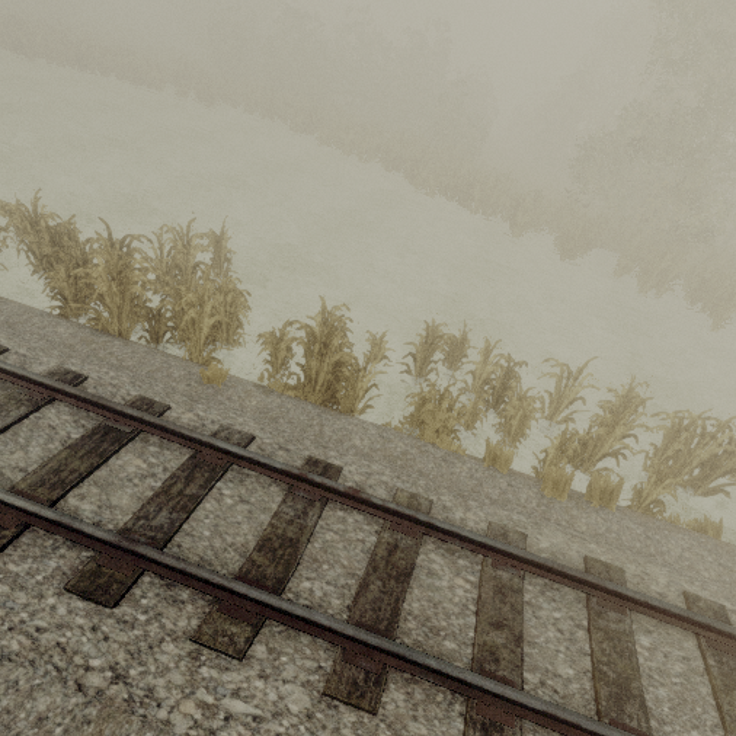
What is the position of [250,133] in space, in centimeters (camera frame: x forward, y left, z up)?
(2942, 696, 1406)

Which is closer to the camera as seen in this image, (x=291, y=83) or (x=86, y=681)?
(x=86, y=681)

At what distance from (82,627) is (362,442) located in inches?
148

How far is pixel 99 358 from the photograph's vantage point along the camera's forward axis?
721 centimetres

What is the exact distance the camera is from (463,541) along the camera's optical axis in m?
5.24

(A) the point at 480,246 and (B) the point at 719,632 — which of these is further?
(A) the point at 480,246

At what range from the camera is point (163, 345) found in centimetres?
879

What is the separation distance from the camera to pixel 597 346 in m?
13.2

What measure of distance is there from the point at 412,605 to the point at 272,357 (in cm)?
502

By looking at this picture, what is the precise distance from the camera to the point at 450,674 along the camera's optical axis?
386cm

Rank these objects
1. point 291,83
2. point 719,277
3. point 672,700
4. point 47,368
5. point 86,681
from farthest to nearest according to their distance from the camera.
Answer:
1. point 291,83
2. point 719,277
3. point 47,368
4. point 672,700
5. point 86,681

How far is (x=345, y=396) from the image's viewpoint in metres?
7.98

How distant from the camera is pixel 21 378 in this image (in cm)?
617

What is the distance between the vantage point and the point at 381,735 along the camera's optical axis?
142 inches

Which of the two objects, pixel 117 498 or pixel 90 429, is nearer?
pixel 117 498

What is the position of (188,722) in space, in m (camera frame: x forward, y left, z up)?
(3.59, 1.40, -2.78)

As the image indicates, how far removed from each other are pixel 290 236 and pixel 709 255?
1713 cm

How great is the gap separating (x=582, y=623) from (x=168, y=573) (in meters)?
4.26

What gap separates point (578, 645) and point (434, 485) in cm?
241

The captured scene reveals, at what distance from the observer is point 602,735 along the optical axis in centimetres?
365

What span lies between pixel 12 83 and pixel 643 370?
33.5m

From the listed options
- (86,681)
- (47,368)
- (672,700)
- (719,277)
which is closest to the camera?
(86,681)
